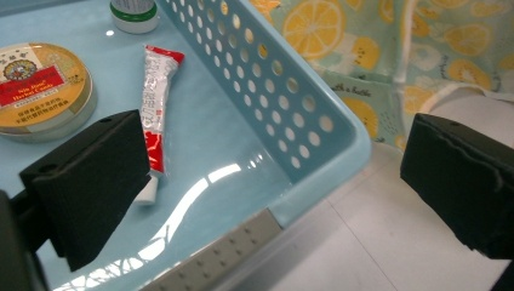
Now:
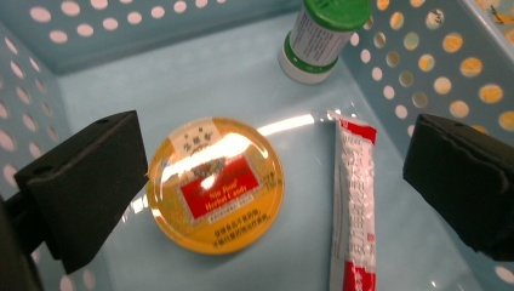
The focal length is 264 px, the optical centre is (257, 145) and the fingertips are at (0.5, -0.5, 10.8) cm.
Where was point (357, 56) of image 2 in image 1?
[171, 7]
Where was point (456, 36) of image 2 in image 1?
out of view
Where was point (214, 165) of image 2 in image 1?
[26, 72]
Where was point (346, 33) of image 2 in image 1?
out of view
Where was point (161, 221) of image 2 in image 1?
out of view
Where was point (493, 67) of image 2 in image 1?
out of view
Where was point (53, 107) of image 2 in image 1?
out of view
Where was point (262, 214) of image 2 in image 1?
[64, 100]
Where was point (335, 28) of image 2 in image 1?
out of view
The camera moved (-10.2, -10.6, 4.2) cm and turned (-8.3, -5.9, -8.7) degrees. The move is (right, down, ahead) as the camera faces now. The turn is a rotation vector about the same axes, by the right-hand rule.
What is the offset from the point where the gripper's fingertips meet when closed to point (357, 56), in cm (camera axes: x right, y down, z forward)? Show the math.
In image 1: (171, 7)
Lens distortion: small
With the camera's turn undone = (171, 7) rotated by (8.3, 5.9, 8.7) degrees = (220, -52)
Disparity in x = 220 − 357 = -137 px
Pixels from centre = 220 − 257 = -37 px
Depth = (focal length × move right − pixels from centre × move ahead) / disparity = (264 × (-10.2) − (-37) × 4.2) / (-137) = (-2692.8 − (-155.4)) / (-137) = -2537.4 / (-137) = 18.5 cm
Right of the camera = (x − centre x) × depth / focal length = (357 − 257) × 18.5 / 264 = 7.0 cm
Down from the camera = (y − centre y) × depth / focal length = (56 − 145) × 18.5 / 264 = -6.2 cm
Offset = (right, down, depth) − fingertips = (7.0, -6.2, 18.5) − (0.5, -0.5, 10.8) = (6.5, -5.7, 7.7) cm
Between the fingers? no
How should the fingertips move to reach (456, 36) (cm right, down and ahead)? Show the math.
In image 1: out of view, so can't triangulate
Depth ≈ 12.5 cm
Right of the camera ≈ 9.6 cm
Down from the camera ≈ -5.2 cm
Offset = (right, down, depth) − fingertips = (9.6, -5.2, 12.5) − (0.5, -0.5, 10.8) = (9.1, -4.7, 1.7) cm
Between the fingers? no
